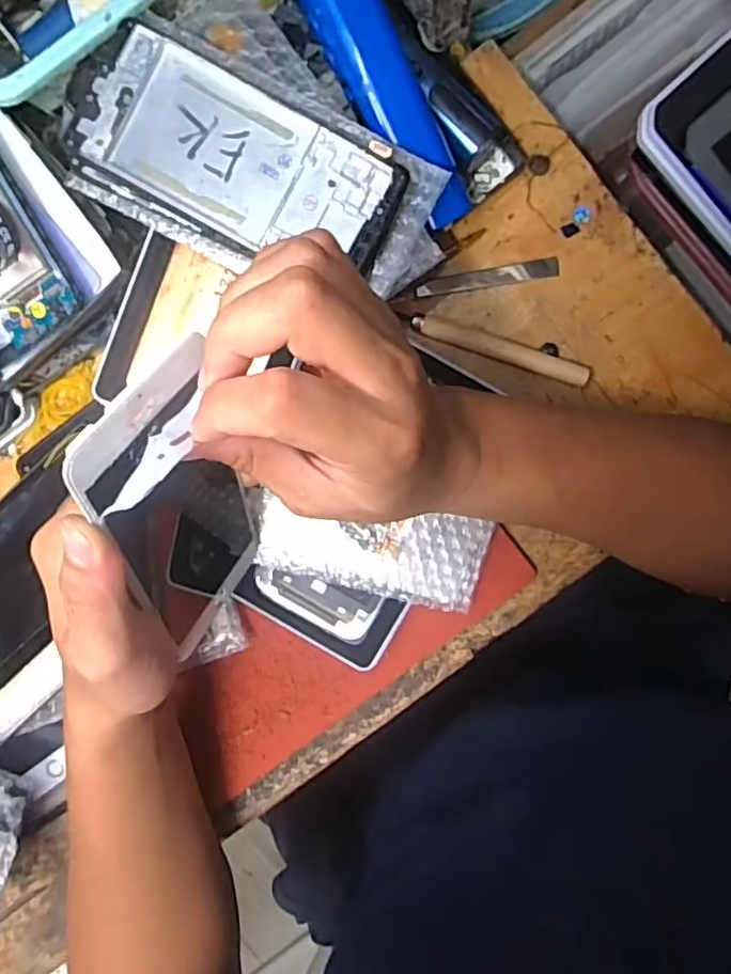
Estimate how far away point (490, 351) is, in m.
0.38
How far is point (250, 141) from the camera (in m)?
0.32
